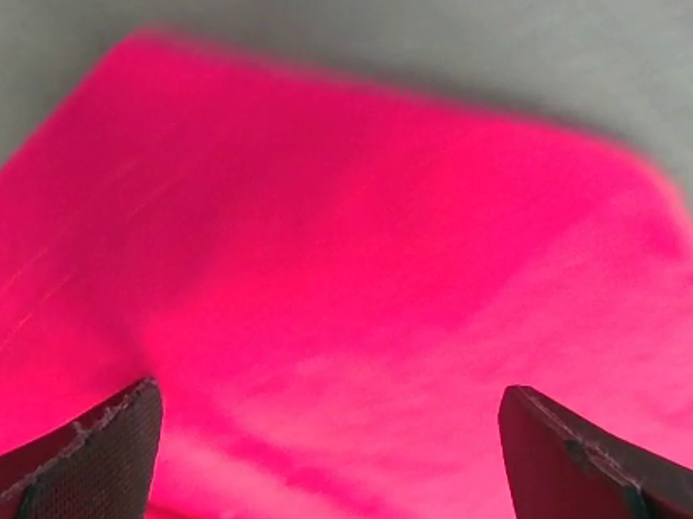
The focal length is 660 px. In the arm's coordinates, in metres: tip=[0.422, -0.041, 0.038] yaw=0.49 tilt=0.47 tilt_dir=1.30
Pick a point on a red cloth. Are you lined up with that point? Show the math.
Red cloth: pixel (333, 260)
Where the gripper would land: (309, 348)
Error right in the image ~ 0.006 m
Error up in the image ~ 0.024 m
Image right, in the arm's axes = (cos(yaw), sin(yaw)) = (cos(0.49), sin(0.49)) = (0.882, 0.471)
Image up, in the arm's axes = (-sin(yaw), cos(yaw)) = (-0.471, 0.882)
Move = error right * image right + error up * image up = 0.006 * (0.882, 0.471) + 0.024 * (-0.471, 0.882) = (-0.006, 0.024) m
Goal = tip + move = (0.422, -0.041) + (-0.006, 0.024) = (0.416, -0.017) m
Length of the move = sqrt((-0.006)**2 + 0.024**2) = 0.025 m
Lined up (within 0.02 m)? 0.025 >= 0.02, so no
